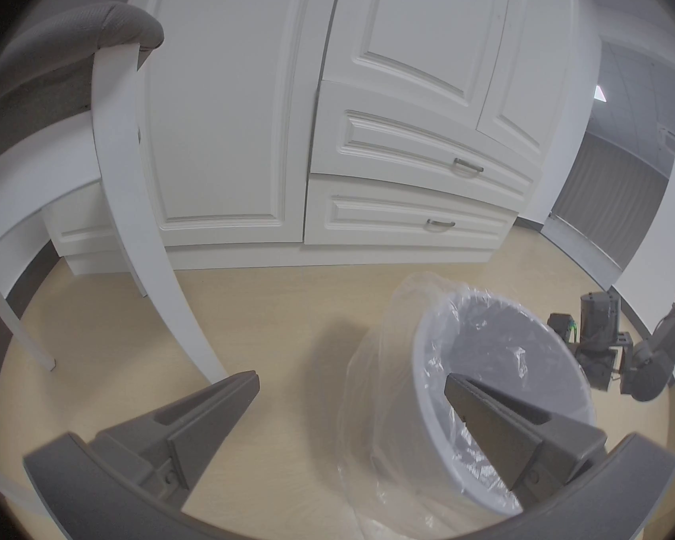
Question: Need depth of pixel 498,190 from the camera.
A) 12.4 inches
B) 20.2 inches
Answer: B

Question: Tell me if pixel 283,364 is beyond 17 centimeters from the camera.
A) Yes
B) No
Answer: A

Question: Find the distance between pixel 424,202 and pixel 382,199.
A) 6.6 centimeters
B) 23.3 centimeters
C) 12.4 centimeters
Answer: C

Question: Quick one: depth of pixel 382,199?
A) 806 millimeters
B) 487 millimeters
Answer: B

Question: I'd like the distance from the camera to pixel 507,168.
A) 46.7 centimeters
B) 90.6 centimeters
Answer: A

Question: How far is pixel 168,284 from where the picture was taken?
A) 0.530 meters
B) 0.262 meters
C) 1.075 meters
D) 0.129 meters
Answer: D

